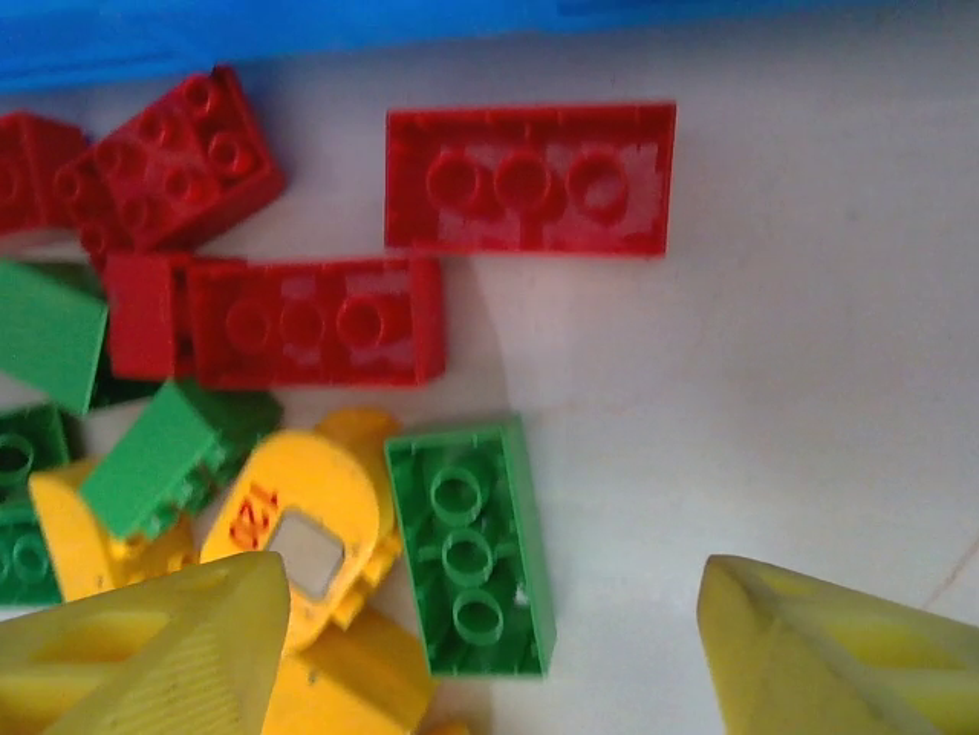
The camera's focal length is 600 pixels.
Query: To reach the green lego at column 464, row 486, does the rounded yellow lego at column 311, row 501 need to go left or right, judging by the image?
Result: right
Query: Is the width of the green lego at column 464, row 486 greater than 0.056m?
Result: no
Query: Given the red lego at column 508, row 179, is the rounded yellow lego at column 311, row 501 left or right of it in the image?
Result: left
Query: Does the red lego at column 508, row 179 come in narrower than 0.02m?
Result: no
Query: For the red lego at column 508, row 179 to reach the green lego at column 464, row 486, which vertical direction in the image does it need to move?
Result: down
